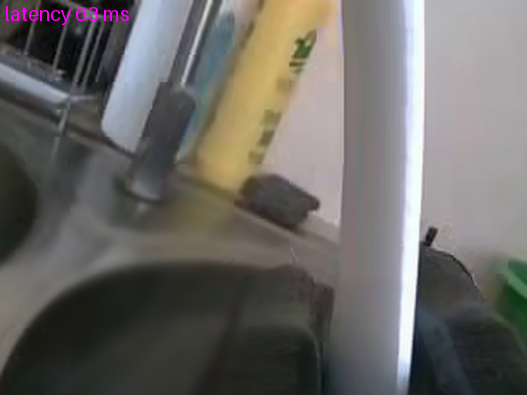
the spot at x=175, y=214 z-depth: 0.467 metres
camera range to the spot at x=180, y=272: 0.410 metres
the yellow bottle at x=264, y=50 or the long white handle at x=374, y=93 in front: the long white handle
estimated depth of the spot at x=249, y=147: 0.527 metres
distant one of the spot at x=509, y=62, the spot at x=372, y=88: the spot at x=509, y=62
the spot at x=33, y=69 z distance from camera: 0.515 metres
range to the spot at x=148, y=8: 0.496 metres
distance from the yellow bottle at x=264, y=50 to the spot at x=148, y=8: 0.086 metres
